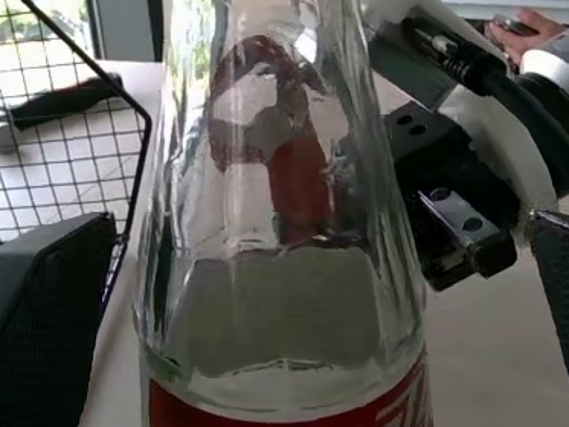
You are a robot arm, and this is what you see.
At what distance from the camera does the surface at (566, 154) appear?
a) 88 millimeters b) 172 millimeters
b
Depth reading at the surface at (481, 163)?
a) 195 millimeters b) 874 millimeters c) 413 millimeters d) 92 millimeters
a
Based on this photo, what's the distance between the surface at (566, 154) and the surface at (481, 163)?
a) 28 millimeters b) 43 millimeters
a
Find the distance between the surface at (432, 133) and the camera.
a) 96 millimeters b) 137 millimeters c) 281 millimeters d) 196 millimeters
d
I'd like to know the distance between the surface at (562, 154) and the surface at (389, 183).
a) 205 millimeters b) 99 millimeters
b
